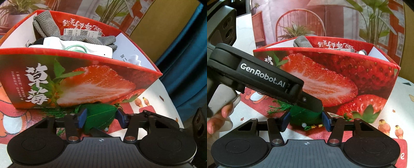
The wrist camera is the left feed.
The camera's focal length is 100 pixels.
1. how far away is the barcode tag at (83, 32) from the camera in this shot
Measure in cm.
About 26.2 centimetres from the camera.
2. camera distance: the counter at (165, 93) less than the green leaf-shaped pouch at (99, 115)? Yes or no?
no
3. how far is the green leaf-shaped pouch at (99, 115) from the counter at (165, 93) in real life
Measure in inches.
I get 18.2 inches.
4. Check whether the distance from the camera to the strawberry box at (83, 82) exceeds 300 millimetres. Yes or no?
no
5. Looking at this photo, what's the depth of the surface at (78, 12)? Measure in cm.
37.8 centimetres.
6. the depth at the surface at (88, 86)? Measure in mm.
Around 135 millimetres.
